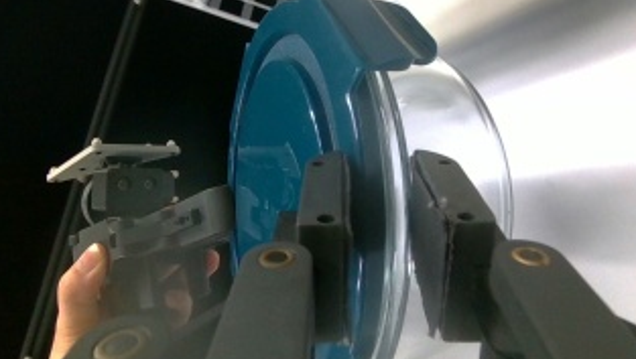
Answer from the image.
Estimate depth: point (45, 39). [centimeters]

That's 118.8 cm.

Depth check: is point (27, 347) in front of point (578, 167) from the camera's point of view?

nope

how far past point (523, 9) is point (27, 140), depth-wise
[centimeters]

89.7 cm farther.

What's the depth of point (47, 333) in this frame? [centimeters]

113.6 cm.

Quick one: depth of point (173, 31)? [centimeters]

Estimated at 127.4 cm.

